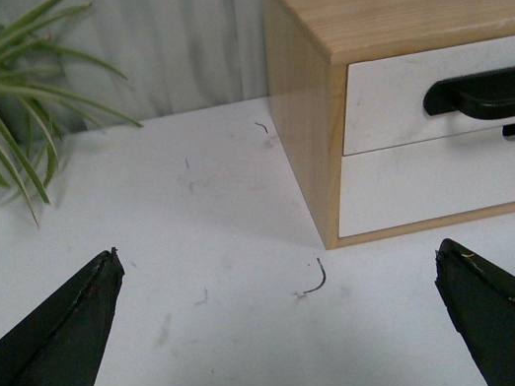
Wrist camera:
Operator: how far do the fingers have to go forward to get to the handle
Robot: 18.0 cm
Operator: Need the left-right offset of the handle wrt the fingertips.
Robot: 18.5 cm right
